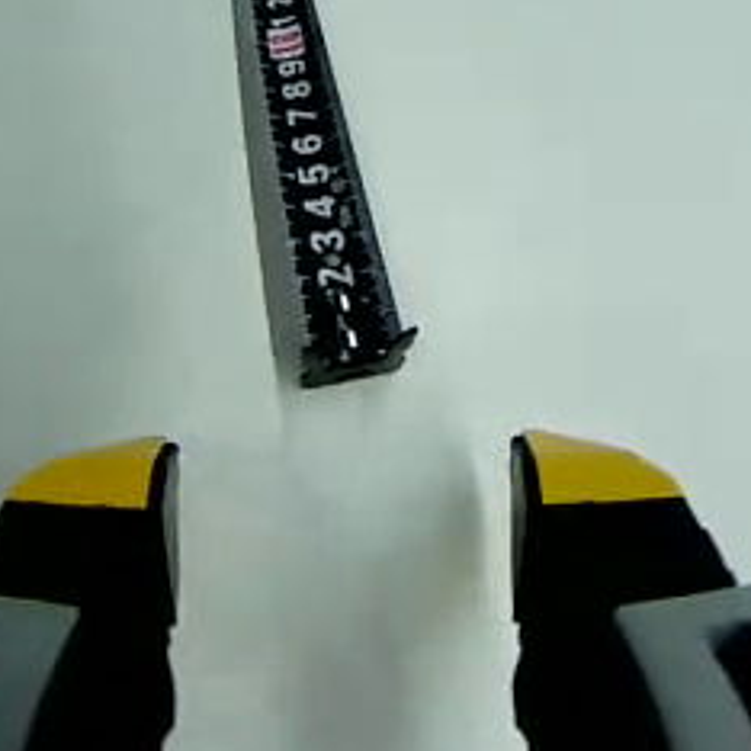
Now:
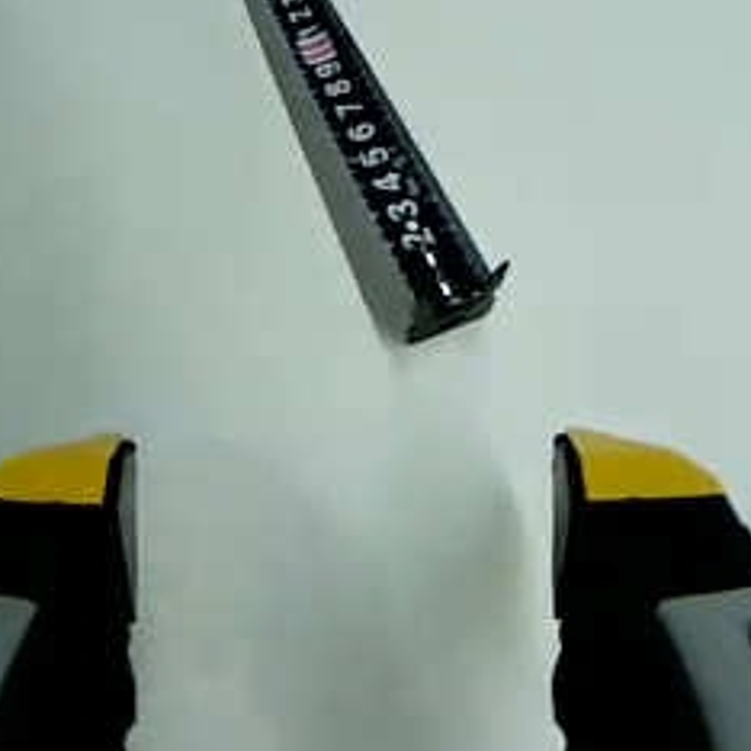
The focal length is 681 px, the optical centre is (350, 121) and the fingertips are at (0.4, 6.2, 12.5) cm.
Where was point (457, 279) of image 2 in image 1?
[367, 328]
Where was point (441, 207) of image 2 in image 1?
[370, 243]
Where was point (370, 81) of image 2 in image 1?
[330, 89]
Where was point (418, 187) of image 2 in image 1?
[350, 220]
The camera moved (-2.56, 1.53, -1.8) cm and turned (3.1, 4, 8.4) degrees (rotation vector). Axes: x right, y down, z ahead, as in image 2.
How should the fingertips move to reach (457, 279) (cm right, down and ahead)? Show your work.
Match in image 1: (367, 328)
Lens distortion: small
With the camera's turn undone = (367, 328) rotated by (-3.1, -4, -8.4) degrees = (353, 367)
Parallax in x = 353 − 457 = -104 px
Pixels from centre = 353 − 350 = 3 px
Depth = (focal length × move right − pixels from centre × move ahead) ÷ parallax = (681 × (-2.56) − 3 × (-1.8)) ÷ (-104) = (-1743.36 − (-5.4)) ÷ (-104) = -1737.96 ÷ (-104) = 16.7 cm
Right of the camera ≈ 2.7 cm
Down from the camera ≈ 4.0 cm
From the fingertips = (right, down, depth) − fingertips = (2.7, 4.0, 16.7) − (0.4, 6.2, 12.5) = (2.3, -2.2, 4.2) cm
Between the fingers? no
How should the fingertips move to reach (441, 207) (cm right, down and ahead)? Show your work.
Match in image 1: (370, 243)
Lens distortion: small
With the camera's turn undone = (370, 243) rotated by (-3.1, -4, -8.4) degrees = (343, 280)
Parallax in x = 343 − 441 = -98 px
Pixels from centre = 343 − 350 = -7 px
Depth = (focal length × move right − pixels from centre × move ahead) ÷ parallax = (681 × (-2.56) − (-7) × (-1.8)) ÷ (-98) = (-1743.36 − 12.6) ÷ (-98) = -1755.96 ÷ (-98) = 17.9 cm
Right of the camera = (x − centre x) × depth ÷ focal length = (441 − 350) × 17.9 ÷ 681 = 2.4 cm
Down from the camera = (y − centre y) × depth ÷ focal length = (207 − 121) × 17.9 ÷ 681 = 2.3 cm
From the fingertips = (right, down, depth) − fingertips = (2.4, 2.3, 17.9) − (0.4, 6.2, 12.5) = (2.0, -3.9, 5.4) cm
Between the fingers? no
